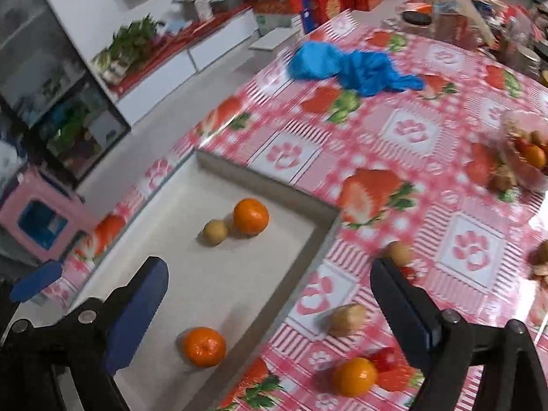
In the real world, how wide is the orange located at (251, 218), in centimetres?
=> ~3.8 cm
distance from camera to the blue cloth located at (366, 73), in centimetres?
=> ~38.4 cm
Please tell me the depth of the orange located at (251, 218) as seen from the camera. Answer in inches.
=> ~10.6 in
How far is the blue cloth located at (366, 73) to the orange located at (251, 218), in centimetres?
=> ~29.8 cm
